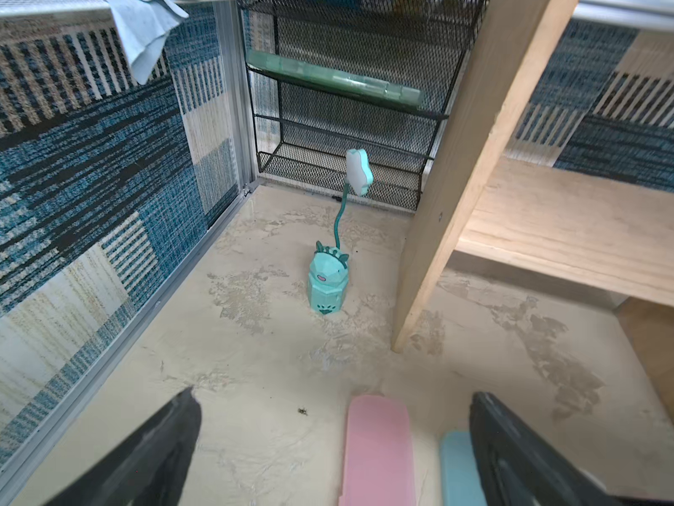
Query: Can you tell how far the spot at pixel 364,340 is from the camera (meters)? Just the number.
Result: 0.422
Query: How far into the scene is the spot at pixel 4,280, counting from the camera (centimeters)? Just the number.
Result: 28.5
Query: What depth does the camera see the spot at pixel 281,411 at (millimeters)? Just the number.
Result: 347
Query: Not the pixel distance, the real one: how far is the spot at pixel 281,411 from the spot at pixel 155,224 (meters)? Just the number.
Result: 0.338
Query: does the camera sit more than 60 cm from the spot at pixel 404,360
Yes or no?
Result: No
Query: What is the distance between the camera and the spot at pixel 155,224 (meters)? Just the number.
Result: 0.460
